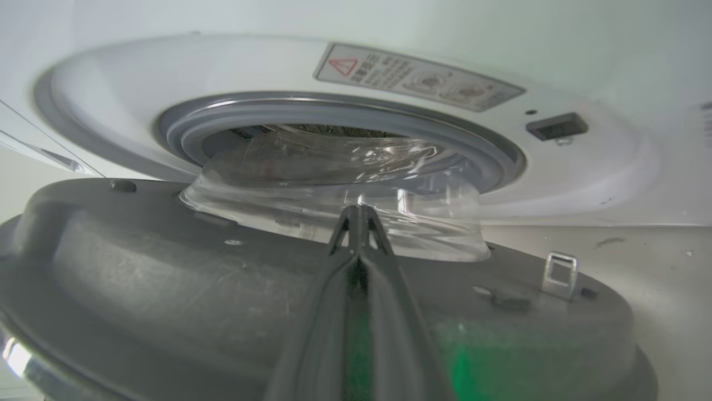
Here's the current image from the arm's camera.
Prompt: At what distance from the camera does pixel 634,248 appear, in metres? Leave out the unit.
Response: 0.442

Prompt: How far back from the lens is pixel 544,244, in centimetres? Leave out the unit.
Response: 53.7

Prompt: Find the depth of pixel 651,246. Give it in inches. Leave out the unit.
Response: 16.8

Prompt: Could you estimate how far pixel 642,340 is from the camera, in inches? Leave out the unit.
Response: 16.2

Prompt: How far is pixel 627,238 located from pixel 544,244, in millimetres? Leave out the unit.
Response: 127

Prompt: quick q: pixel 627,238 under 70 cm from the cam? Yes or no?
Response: yes

